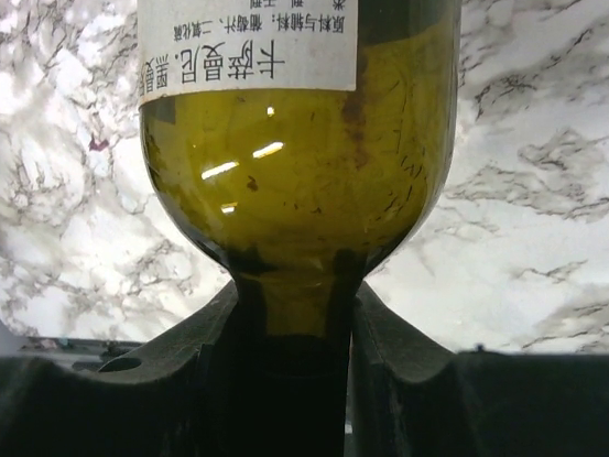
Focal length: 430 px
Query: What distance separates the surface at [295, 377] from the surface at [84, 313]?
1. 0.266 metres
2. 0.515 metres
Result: 2. 0.515 metres
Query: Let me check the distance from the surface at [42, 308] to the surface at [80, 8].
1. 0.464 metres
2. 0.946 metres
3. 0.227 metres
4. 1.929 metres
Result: 1. 0.464 metres
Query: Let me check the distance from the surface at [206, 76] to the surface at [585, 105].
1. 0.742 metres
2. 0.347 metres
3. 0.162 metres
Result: 3. 0.162 metres
